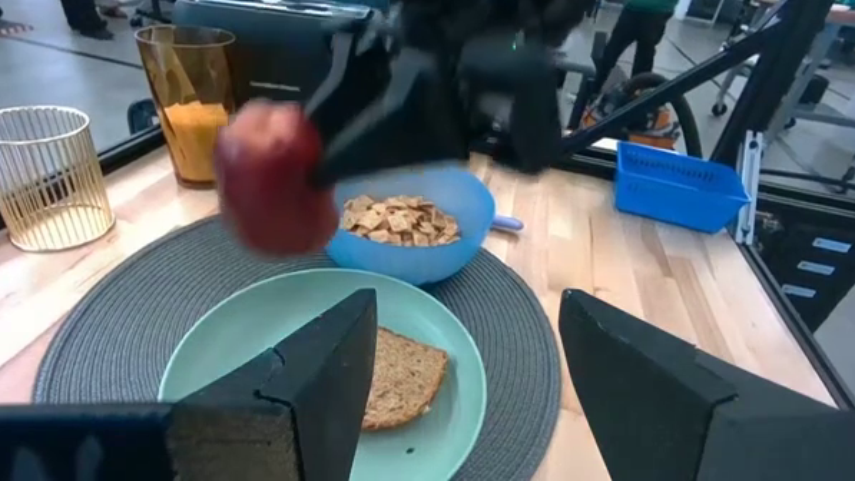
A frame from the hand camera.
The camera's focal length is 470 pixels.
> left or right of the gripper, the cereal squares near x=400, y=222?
left
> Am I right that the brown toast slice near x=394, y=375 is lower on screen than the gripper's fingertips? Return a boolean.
true
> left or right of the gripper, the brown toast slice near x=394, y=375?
left
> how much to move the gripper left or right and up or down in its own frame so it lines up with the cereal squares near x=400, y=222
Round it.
left 4 centimeters; down 9 centimeters
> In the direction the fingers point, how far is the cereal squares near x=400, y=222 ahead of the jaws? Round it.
32 centimeters
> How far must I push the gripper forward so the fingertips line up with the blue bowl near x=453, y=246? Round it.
25 centimeters
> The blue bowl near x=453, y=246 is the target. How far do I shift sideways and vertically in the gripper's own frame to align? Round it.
right 1 centimeter; down 9 centimeters
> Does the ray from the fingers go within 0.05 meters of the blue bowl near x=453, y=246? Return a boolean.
false
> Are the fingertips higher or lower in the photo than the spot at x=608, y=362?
higher
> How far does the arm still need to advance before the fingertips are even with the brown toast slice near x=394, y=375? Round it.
16 centimeters
